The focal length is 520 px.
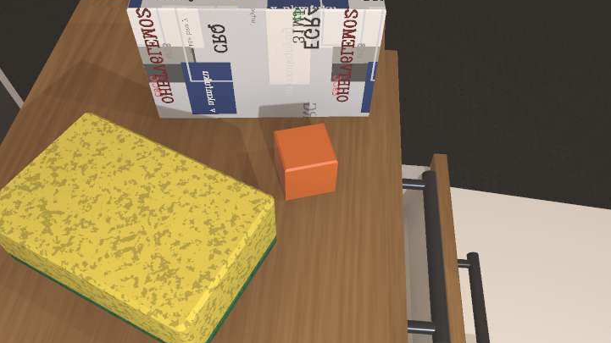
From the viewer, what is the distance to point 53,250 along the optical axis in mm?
227

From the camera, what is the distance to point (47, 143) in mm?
314

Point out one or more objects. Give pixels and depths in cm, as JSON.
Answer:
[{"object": "box", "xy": [258, 40], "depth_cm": 28.0}, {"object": "sponge", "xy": [136, 230], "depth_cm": 23.3}, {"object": "block", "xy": [305, 161], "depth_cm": 27.3}]

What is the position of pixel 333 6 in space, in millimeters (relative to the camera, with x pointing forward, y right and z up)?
(268, 15, 85)

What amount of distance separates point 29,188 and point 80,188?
0.023 metres

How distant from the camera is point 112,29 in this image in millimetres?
378

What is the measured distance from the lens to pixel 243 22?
0.889 ft

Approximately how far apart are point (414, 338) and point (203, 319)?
0.991 ft

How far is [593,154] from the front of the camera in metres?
1.819

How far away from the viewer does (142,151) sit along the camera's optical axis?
260mm

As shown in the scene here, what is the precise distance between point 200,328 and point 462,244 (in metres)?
0.540

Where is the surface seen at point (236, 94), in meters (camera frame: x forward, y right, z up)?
(0.312, -0.041, 0.046)

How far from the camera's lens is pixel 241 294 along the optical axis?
0.840 ft

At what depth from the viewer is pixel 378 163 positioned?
0.310 metres
